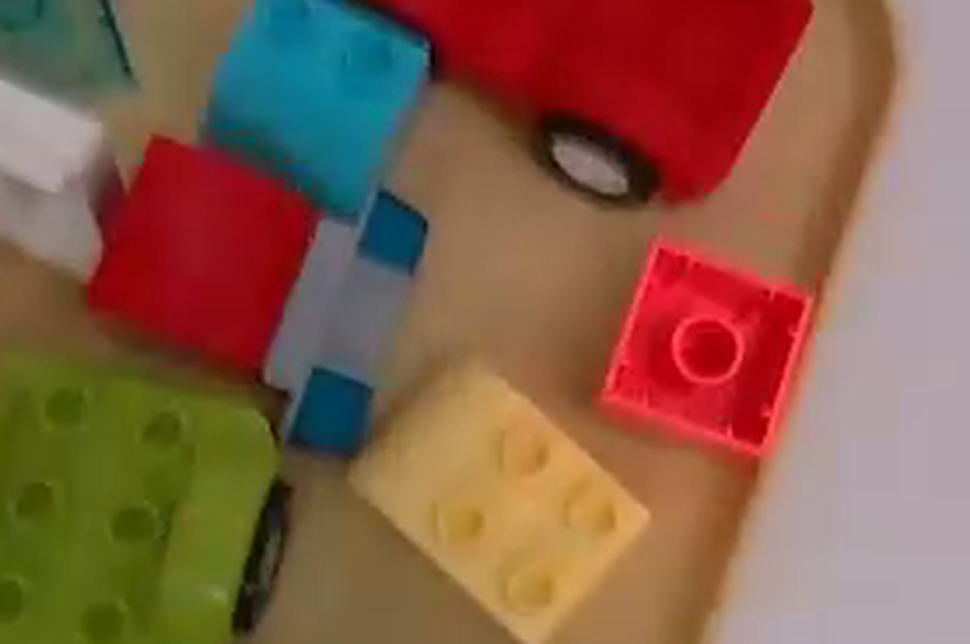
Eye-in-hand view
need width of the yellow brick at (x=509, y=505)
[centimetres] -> roughly 3.1 cm
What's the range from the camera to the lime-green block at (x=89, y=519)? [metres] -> It's 0.222 m away.
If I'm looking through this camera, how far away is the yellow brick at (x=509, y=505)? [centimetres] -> The camera is 23.8 cm from the yellow brick at (x=509, y=505).
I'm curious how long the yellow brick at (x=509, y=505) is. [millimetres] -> Estimated 45 mm.
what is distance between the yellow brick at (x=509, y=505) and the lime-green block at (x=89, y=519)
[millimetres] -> 69 mm or so.
